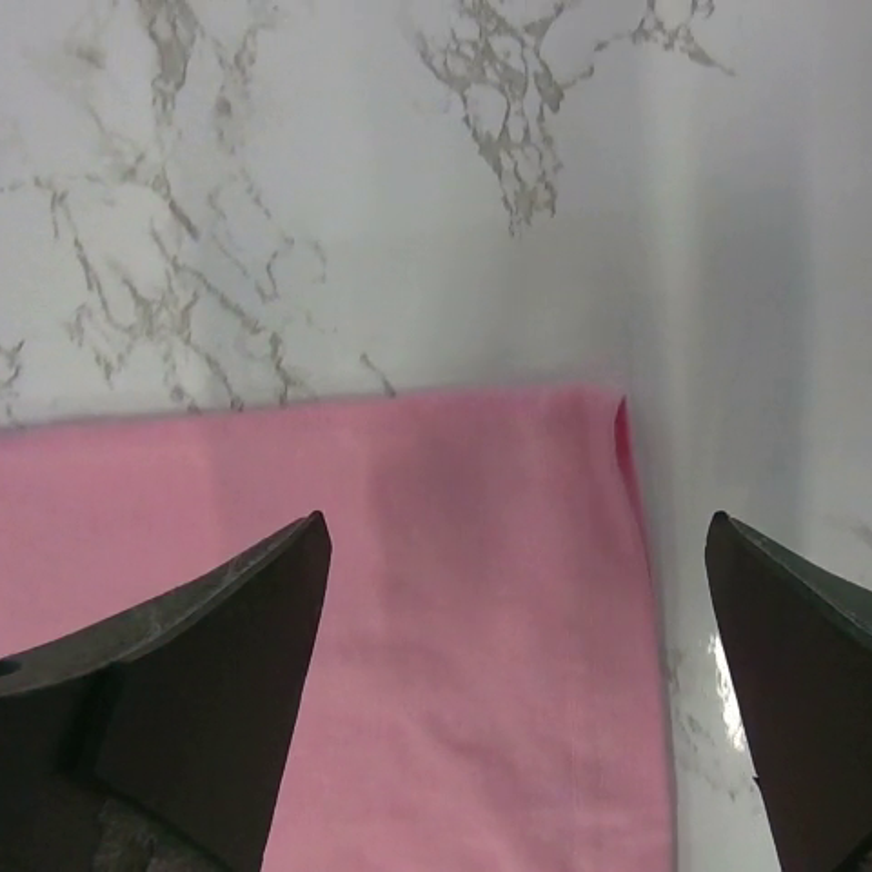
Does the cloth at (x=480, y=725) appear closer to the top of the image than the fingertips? no
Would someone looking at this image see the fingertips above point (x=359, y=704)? yes
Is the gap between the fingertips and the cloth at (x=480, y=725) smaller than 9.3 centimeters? yes
